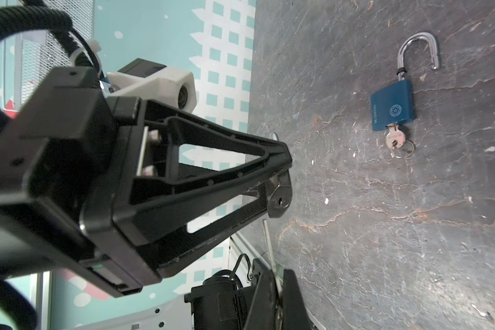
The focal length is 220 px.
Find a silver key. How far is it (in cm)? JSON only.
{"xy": [394, 140], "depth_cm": 20.1}
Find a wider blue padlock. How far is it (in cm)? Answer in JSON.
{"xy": [392, 100], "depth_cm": 19.8}
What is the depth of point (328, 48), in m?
0.302
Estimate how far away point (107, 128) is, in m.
0.085
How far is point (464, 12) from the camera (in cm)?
16.4
